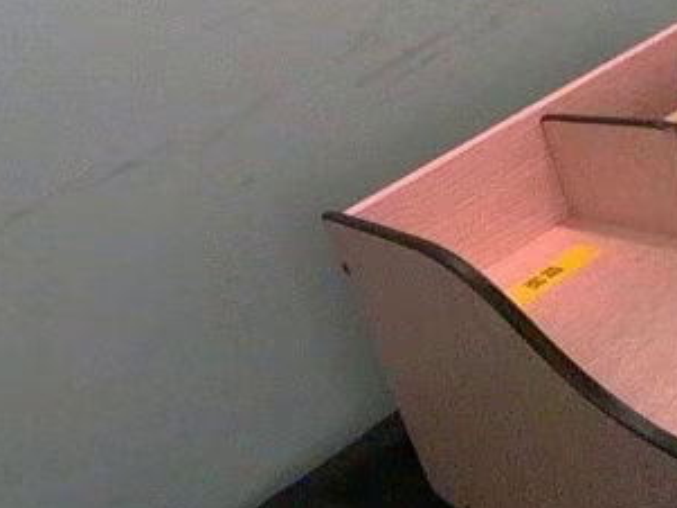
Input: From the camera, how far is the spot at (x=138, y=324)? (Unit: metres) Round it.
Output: Roughly 0.44 metres.
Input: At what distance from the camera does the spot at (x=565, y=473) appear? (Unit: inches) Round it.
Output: It's about 14 inches away.
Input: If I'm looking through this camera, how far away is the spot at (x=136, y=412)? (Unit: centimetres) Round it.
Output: It's 45 centimetres away.
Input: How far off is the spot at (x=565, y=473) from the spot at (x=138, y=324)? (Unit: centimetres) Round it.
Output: It comes to 20 centimetres.
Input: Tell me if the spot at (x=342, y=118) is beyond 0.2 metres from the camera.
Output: Yes
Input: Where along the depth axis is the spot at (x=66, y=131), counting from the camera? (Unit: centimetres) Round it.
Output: It's roughly 39 centimetres from the lens.
